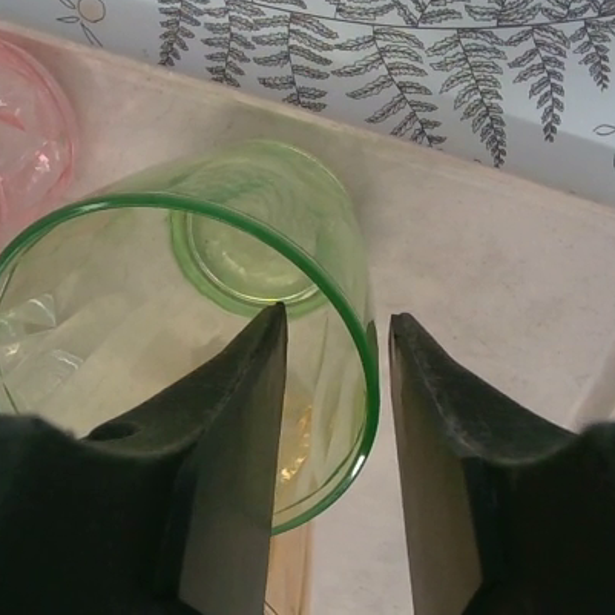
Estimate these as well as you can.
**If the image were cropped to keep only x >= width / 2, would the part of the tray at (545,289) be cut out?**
No.

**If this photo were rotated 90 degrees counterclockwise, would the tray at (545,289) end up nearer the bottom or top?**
Top.

